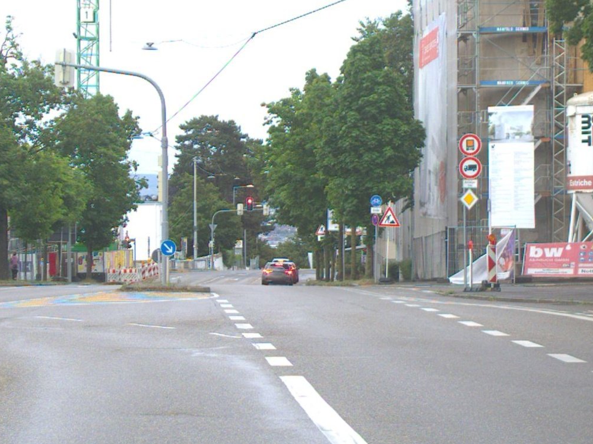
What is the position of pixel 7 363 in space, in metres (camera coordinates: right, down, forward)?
(-3.18, 1.55, 22.27)

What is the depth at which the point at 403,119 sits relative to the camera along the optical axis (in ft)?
250

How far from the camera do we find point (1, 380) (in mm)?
19623

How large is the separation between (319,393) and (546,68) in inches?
2348

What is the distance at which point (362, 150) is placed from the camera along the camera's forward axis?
252ft

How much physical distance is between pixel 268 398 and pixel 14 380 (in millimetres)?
2981

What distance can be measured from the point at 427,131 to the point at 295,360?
54.6 meters

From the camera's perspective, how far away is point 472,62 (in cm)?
7683

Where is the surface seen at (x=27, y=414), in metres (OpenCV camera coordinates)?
(-2.19, 1.56, 16.50)

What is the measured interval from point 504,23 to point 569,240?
10.7 metres

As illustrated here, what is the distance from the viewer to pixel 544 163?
7222 cm

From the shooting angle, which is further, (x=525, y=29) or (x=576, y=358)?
(x=525, y=29)

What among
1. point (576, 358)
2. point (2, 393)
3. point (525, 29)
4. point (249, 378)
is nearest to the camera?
point (2, 393)

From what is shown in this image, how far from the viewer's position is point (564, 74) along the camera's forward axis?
251ft

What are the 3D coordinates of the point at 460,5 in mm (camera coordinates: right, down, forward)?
(6424, -8415, 79981)

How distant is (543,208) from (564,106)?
6.07 metres

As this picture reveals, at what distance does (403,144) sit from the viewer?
250ft

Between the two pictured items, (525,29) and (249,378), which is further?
(525,29)

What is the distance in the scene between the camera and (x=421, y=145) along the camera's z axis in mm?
76875

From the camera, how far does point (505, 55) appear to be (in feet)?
256

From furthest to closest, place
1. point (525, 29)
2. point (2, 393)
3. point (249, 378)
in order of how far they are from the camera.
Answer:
point (525, 29) → point (249, 378) → point (2, 393)

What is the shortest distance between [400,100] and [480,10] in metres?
5.31
